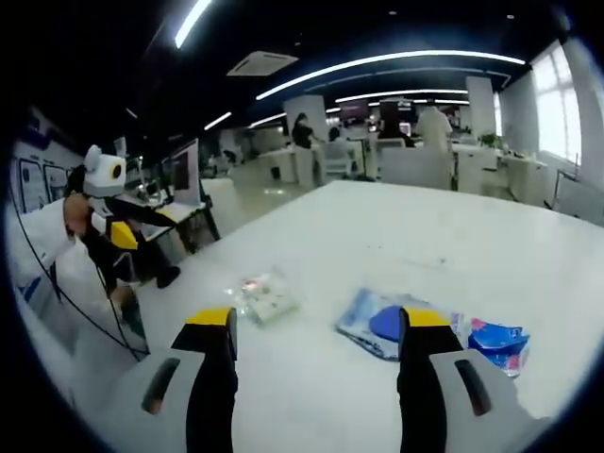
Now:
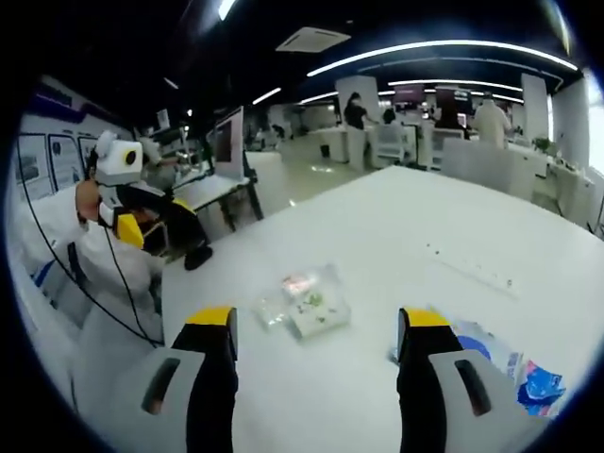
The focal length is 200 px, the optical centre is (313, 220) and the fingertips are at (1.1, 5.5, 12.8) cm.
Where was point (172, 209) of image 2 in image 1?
[155, 218]
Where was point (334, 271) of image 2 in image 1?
[283, 269]
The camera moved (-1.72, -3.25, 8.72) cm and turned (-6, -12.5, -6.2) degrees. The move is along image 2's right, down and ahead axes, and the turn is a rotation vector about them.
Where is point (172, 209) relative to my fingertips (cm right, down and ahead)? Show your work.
In image 1: (155, 218)
Lens distortion: too large to triangulate
Depth by eye ≈ 25.1 cm
Right of the camera ≈ -21.6 cm
Down from the camera ≈ -1.7 cm
From the fingertips = (right, down, depth) - fingertips = (-21.6, -1.7, 25.1) - (1.1, 5.5, 12.8) = (-22.7, -7.2, 12.3) cm
Between the fingers? no
